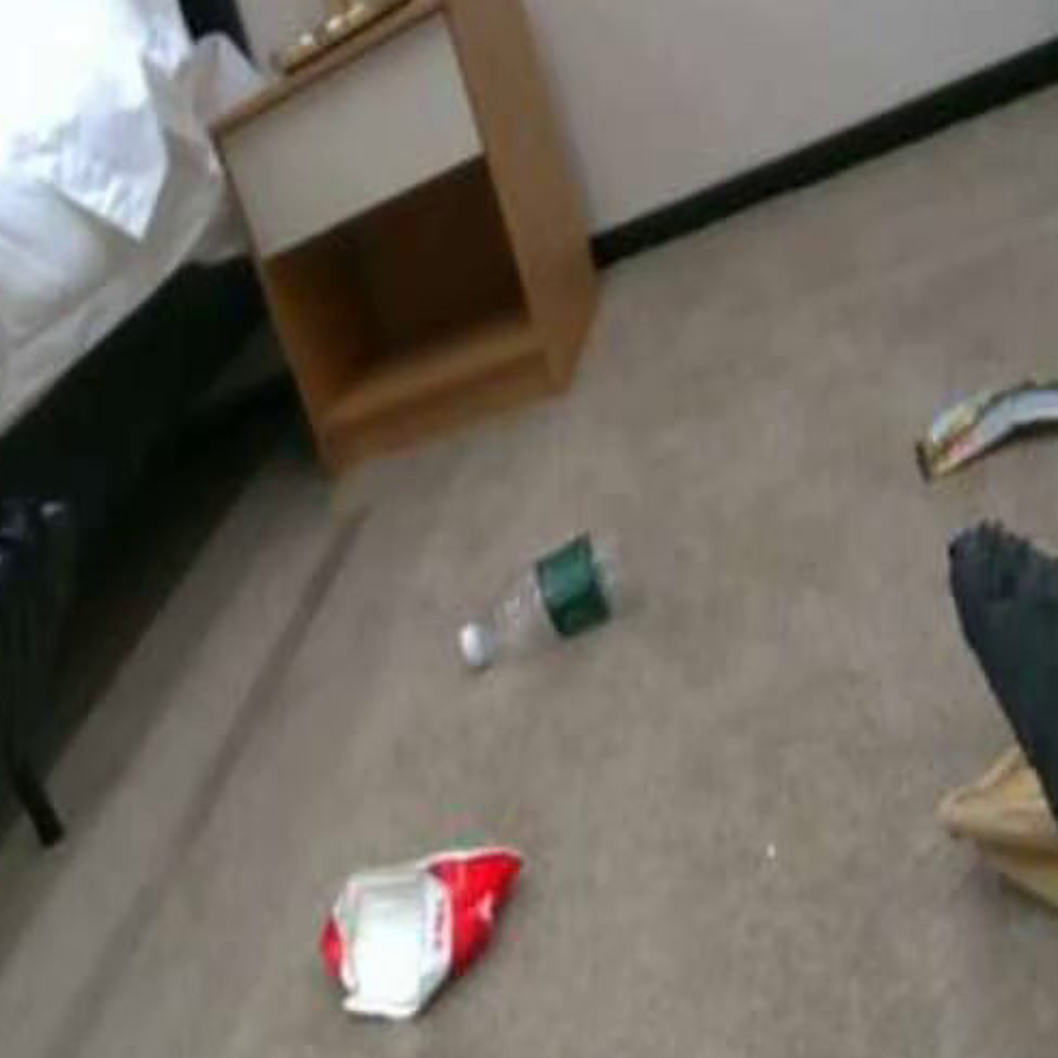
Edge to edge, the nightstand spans 491 millimetres.
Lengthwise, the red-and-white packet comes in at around 141 millimetres.
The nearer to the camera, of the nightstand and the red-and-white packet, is the red-and-white packet.
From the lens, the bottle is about 1014 millimetres away.
